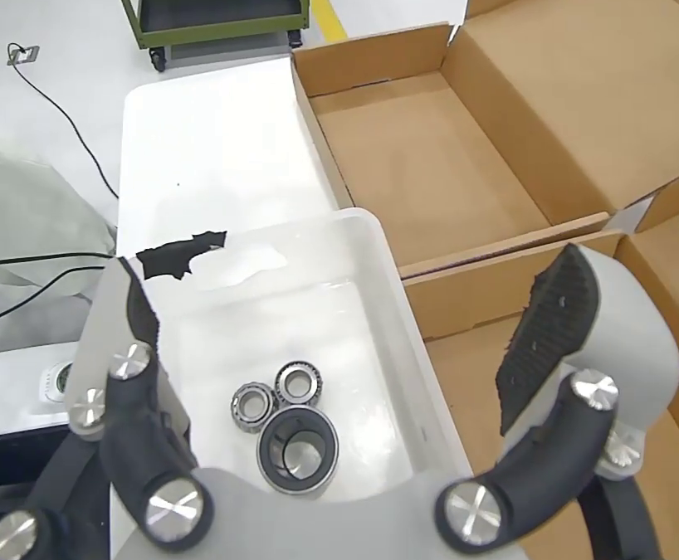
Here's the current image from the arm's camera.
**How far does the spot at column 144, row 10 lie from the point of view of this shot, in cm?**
It's 138.3cm away.

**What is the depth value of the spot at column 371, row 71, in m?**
It's roughly 0.483m from the lens.

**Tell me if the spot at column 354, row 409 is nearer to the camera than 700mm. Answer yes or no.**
yes

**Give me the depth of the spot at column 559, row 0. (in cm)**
Maybe 41.8cm.

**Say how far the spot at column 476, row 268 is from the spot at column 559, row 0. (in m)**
Just about 0.371m.

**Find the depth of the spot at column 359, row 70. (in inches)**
The spot at column 359, row 70 sits about 18.7in away.

